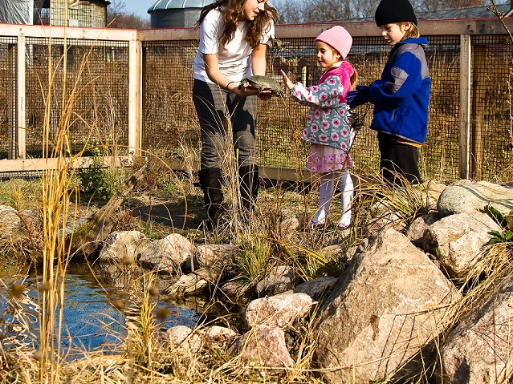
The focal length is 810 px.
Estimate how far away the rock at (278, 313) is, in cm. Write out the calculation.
Edge pixels: (243, 319), (313, 303)
Physical size ≈ 33.0 cm
Size in the image = √((313 − 243)² + (319 − 303)²) = 72 px
Depth = focal length × physical size / size in the image = 810 × 33.0 / 72 = 371.2 cm
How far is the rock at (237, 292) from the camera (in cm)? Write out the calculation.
Edge pixels: (220, 298), (248, 281)
Physical size ≈ 19.1 cm
Size in the image = √((248 − 220)² + (298 − 281)²) = 33 px
Depth = focal length × physical size / size in the image = 810 × 19.1 / 33 = 468.8 cm
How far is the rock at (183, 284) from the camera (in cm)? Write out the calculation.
Edge pixels: (164, 291), (207, 281)
Physical size ≈ 26.7 cm
Size in the image = √((207 − 164)² + (291 − 281)²) = 44 px
Depth = focal length × physical size / size in the image = 810 × 26.7 / 44 = 491.5 cm
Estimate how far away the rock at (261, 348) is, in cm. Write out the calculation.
Edge pixels: (227, 352), (289, 352)
Physical size ≈ 25.4 cm
Size in the image = 289 − 227 = 62 px
Depth = focal length × physical size / size in the image = 810 × 25.4 / 62 = 331.8 cm
